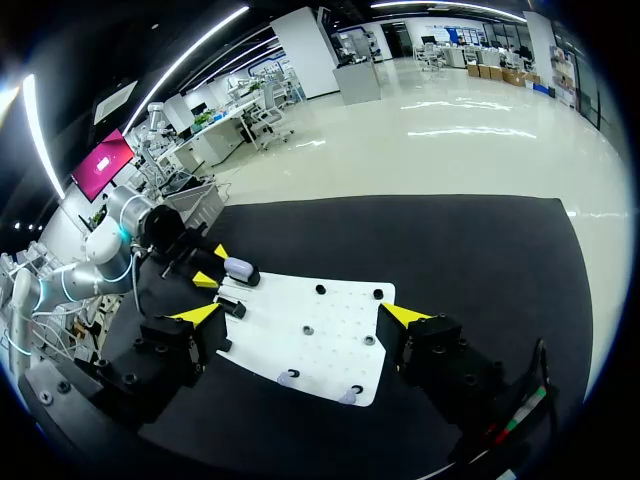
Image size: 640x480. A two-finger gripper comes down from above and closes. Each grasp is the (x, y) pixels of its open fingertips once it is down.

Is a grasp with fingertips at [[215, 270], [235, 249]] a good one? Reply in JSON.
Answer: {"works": true}

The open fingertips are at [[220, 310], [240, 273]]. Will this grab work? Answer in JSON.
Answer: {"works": false, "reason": "finger_hits_object"}

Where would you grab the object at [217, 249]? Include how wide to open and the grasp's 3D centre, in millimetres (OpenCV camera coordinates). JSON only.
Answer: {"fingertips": [[224, 287], [242, 254]], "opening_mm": 70, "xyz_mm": [-130, 65, 350]}

